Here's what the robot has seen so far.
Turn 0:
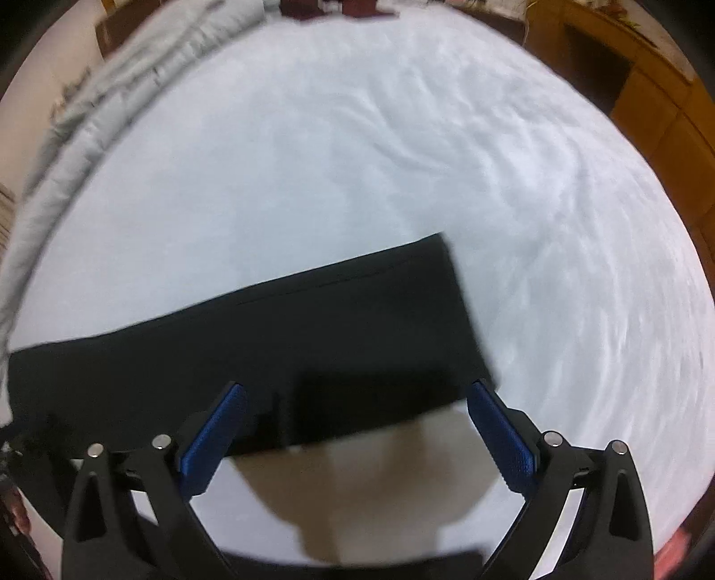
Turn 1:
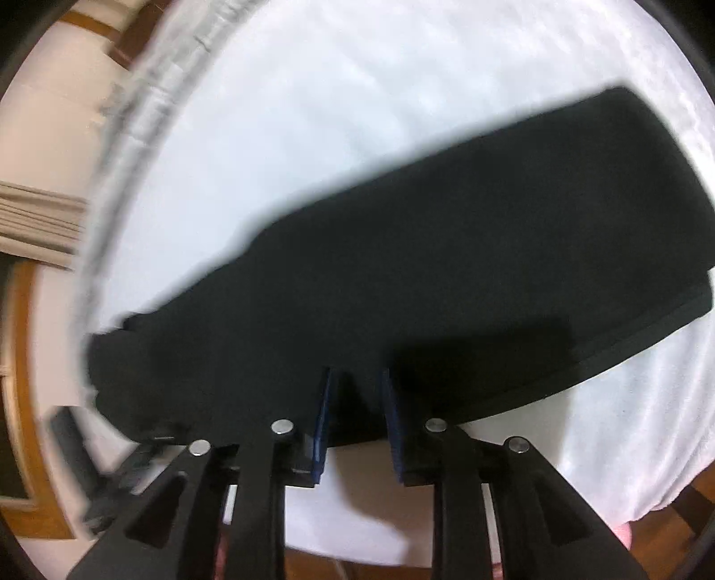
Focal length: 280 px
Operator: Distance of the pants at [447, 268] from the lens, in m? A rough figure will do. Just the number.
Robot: 0.13
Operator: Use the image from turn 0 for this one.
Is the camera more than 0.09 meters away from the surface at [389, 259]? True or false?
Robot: true
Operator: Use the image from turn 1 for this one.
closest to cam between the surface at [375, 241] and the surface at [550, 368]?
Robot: surface at [550, 368]
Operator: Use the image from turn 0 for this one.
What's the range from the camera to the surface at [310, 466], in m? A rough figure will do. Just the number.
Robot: 0.15
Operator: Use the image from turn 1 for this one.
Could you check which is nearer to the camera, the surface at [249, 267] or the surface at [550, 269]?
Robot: surface at [550, 269]
